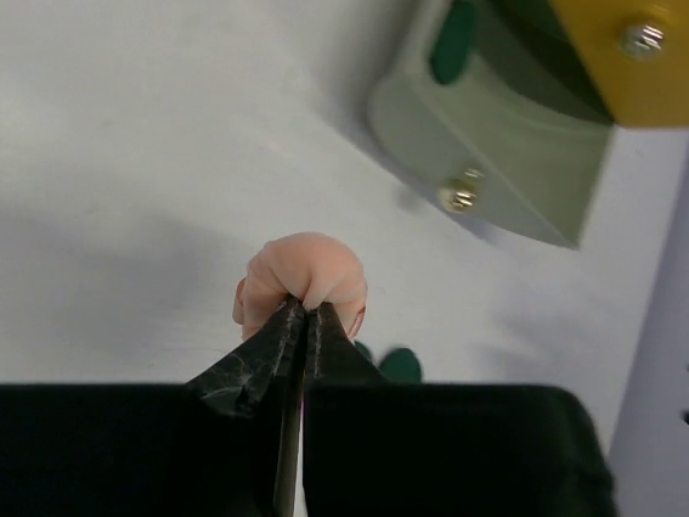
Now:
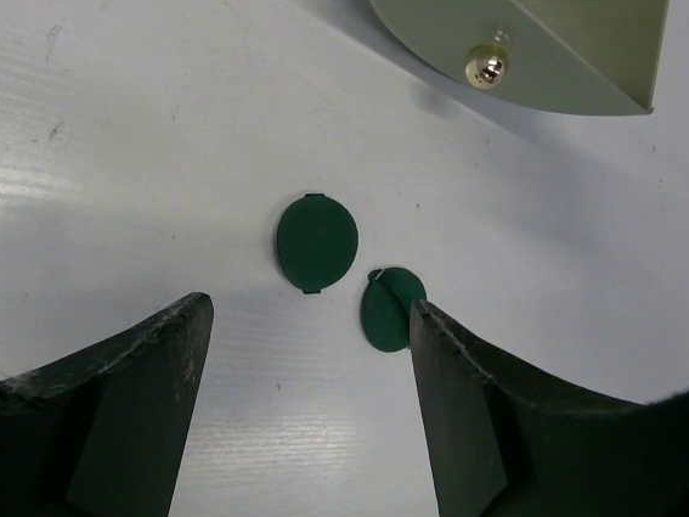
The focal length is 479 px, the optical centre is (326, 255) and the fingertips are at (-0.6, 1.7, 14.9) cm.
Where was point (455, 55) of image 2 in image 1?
[433, 179]
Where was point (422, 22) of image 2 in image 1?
[412, 152]
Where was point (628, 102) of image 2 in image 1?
[562, 242]
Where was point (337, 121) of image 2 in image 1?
[327, 212]
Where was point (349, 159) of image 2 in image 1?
[332, 245]
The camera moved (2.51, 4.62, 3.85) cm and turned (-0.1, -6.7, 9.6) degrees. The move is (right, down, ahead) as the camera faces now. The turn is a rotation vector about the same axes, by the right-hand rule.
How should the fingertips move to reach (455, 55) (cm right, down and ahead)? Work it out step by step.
Match in image 1: (433, 179)
Lens distortion: small
Corrected for the turn = (433, 179) rotated by (0.1, 6.7, -9.6) degrees = (478, 154)
Parallax in y = 154 − 55 = 99 px
Pixels from centre = 154 − 255 = -101 px
Depth = (focal length × move down − pixels from centre × move ahead) / parallax = (479 × 4.62 − (-101) × 3.85) / 99 = (2212.98 − (-388.85)) / 99 = 2601.83 / 99 = 26.3 cm
Right of the camera = (x − centre x) × depth / focal length = (455 − 326) × 26.3 / 479 = 7.1 cm
Down from the camera = (y − centre y) × depth / focal length = (55 − 255) × 26.3 / 479 = -11.0 cm
From the fingertips = (right, down, depth) − fingertips = (7.1, -11.0, 26.3) − (-0.6, 1.7, 14.9) = (7.7, -12.7, 11.4) cm
Between the fingers? no
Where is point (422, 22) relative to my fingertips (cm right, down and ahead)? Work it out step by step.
Match in image 1: (412, 152)
Lens distortion: small
Corrected for the turn = (412, 152) rotated by (0.1, 6.7, -9.6) degrees = (452, 130)
Parallax in y = 130 − 22 = 108 px
Pixels from centre = 130 − 255 = -125 px
Depth = (focal length × move down − pixels from centre × move ahead) / parallax = (479 × 4.62 − (-125) × 3.85) / 108 = (2212.98 − (-481.25)) / 108 = 2694.23 / 108 = 24.9 cm
Right of the camera = (x − centre x) × depth / focal length = (422 − 326) × 24.9 / 479 = 5.0 cm
Down from the camera = (y − centre y) × depth / focal length = (22 − 255) × 24.9 / 479 = -12.1 cm
From the fingertips = (right, down, depth) − fingertips = (5.0, -12.1, 24.9) − (-0.6, 1.7, 14.9) = (5.6, -13.8, 10.0) cm
Between the fingers? no
